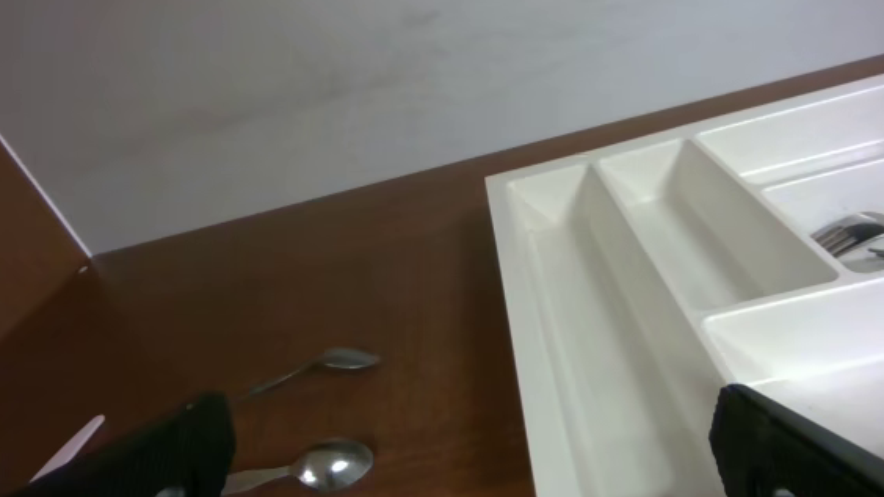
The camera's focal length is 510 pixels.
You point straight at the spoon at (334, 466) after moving 7.9 cm to the left and 16.7 cm down.
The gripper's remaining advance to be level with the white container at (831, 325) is 14.1 cm.
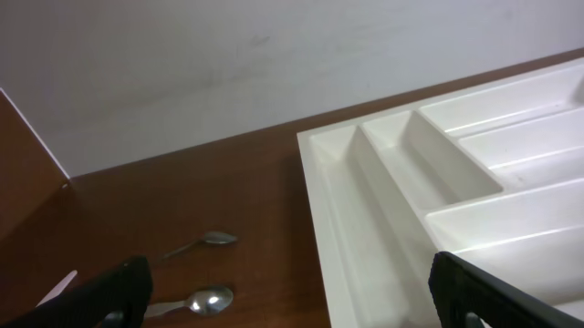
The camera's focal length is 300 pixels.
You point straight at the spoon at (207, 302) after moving 8.1 cm to the left and 16.9 cm down.
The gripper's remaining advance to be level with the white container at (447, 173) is 23.9 cm.
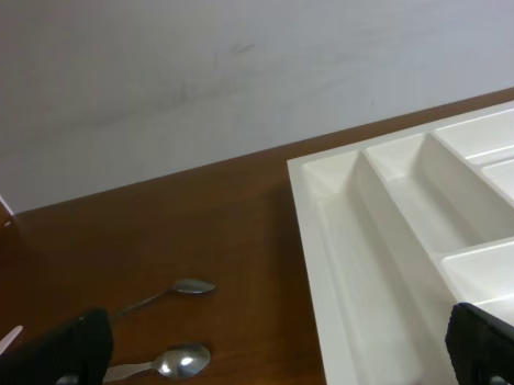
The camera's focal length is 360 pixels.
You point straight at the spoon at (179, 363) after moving 8.1 cm to the left and 16.9 cm down.
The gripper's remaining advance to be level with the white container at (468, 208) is 23.9 cm.
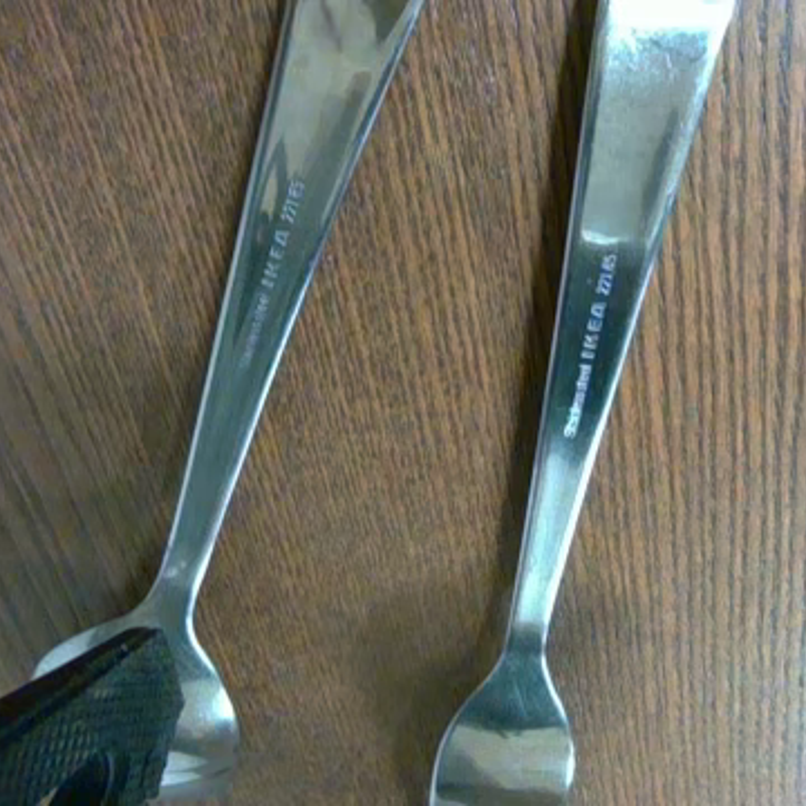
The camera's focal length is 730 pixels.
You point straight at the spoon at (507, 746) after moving 0.1 cm to the left and 5.7 cm down.
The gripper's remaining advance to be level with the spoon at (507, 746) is 3.5 cm.
